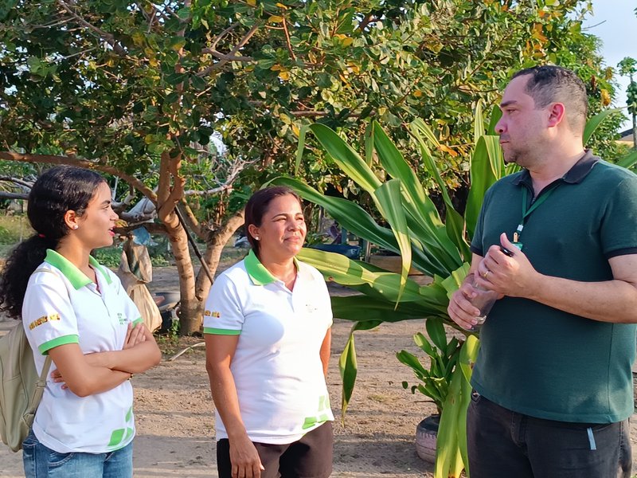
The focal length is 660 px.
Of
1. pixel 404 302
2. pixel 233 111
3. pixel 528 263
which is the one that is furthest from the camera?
pixel 233 111

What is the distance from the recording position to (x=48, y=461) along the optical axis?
181 centimetres

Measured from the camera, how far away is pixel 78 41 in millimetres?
4750

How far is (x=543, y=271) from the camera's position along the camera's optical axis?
172cm

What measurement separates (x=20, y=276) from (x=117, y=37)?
8.44 ft

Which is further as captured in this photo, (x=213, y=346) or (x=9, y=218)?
(x=9, y=218)

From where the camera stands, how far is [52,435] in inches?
71.0

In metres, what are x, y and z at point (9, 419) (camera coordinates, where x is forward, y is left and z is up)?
(1.87, 0.88, -0.51)

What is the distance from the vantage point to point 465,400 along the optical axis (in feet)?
10.4

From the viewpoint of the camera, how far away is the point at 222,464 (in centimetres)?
213

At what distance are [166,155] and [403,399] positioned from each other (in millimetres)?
2734

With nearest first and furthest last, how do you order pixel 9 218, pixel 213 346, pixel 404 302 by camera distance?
pixel 213 346, pixel 404 302, pixel 9 218

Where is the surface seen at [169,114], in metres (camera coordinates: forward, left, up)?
(4.02, 0.91, 0.76)

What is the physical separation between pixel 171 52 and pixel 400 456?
8.89 feet

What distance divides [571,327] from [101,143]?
3.95m

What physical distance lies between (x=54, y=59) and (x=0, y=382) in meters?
3.70

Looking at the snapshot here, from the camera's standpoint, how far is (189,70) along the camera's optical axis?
378cm

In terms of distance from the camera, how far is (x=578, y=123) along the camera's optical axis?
5.94 feet

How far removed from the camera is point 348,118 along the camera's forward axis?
4.59 meters

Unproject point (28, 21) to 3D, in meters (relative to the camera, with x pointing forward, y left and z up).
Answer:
(3.99, 1.76, 1.32)

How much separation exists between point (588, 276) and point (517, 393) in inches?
14.4

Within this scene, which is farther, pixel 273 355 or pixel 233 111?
pixel 233 111

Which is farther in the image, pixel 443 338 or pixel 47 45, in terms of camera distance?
pixel 47 45
